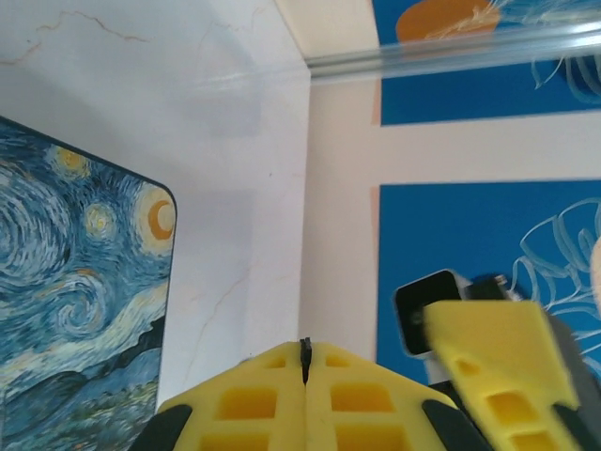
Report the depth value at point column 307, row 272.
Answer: Roughly 26.3 inches.
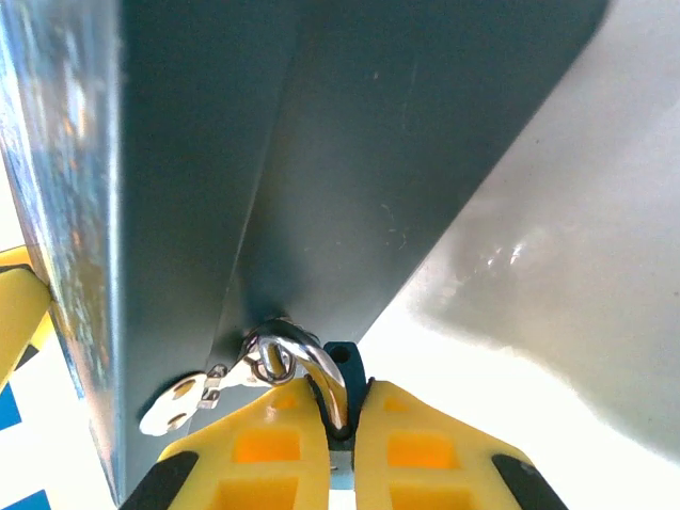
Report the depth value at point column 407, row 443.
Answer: Roughly 2.8 inches.
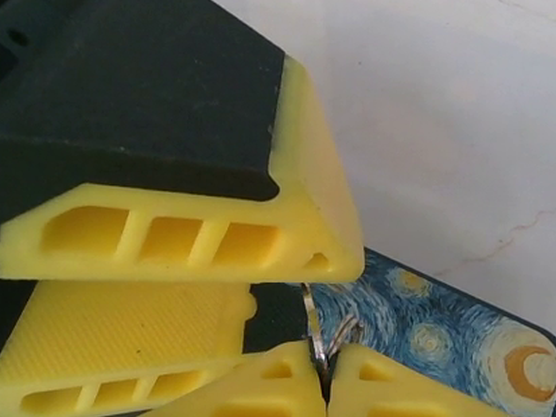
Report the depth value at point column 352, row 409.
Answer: Roughly 2.7 inches.
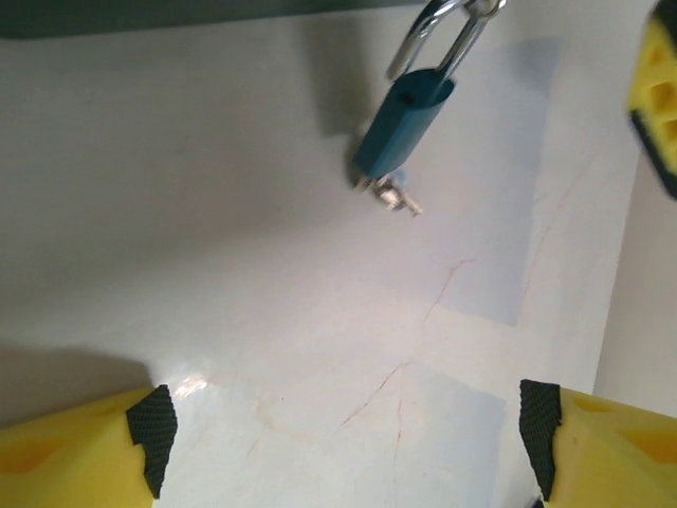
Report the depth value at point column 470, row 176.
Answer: Roughly 7.2 inches.
